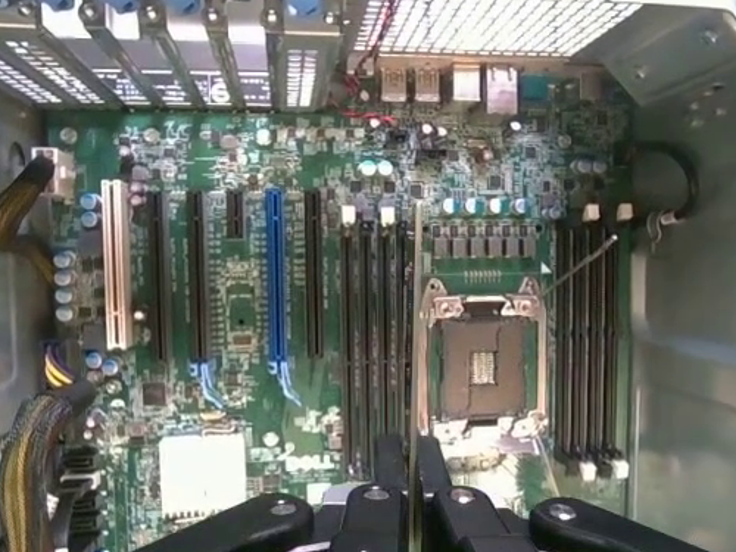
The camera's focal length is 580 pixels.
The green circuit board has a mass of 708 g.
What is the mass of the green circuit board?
708 g
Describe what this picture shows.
A black gripper holds a thin upright piece above a green circuit board with slots and connectors inside a metal computer case.
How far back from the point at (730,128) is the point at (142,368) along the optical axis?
about 4.0 centimetres
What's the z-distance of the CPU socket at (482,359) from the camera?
about 33.1 centimetres
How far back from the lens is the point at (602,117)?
about 33.9 centimetres
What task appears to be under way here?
Assembling or repairing a computer
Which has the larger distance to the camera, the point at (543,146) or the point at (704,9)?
the point at (543,146)
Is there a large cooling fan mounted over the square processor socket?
No, the processor socket has no fan over it.
